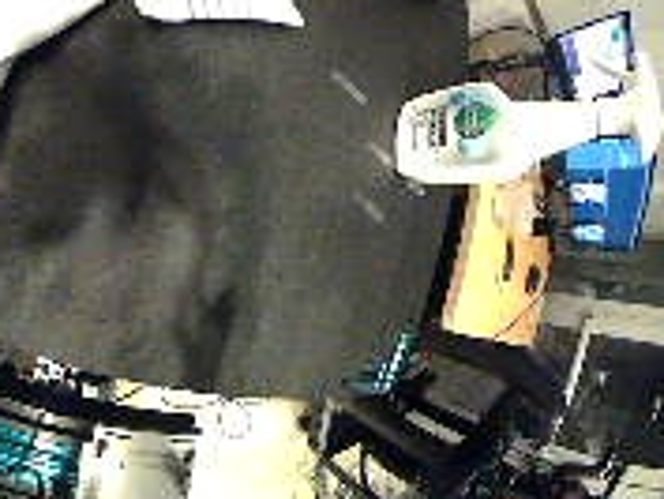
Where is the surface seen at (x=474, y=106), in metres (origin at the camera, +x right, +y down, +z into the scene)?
(0.146, -0.137, 0.247)

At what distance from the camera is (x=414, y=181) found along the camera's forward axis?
357 millimetres

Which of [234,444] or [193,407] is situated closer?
[193,407]

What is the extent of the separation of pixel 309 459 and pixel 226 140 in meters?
2.086

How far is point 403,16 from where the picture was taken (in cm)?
32.4

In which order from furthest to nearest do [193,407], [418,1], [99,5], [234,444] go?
[234,444], [193,407], [418,1], [99,5]

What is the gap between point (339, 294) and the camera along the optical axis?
29.3 cm

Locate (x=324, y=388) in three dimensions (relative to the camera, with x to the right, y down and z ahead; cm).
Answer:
(-0.5, 15.5, 30.0)

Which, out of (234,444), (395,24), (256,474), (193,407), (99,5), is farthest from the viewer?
(256,474)

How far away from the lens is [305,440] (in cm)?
159.4

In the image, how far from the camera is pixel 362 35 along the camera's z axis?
0.899ft

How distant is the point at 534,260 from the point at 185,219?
1338 millimetres

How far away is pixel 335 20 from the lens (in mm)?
248

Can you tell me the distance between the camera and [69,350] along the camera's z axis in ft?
0.450

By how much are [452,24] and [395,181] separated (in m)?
0.396

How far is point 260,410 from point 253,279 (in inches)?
56.40

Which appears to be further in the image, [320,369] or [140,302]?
[320,369]

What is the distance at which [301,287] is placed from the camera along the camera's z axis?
26.0 cm

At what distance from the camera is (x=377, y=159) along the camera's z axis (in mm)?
307

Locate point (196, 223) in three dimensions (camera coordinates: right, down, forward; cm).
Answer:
(-9.8, -1.8, 18.9)

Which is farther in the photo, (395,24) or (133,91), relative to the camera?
(395,24)

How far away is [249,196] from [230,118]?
0.211 feet

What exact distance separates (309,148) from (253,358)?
196 mm
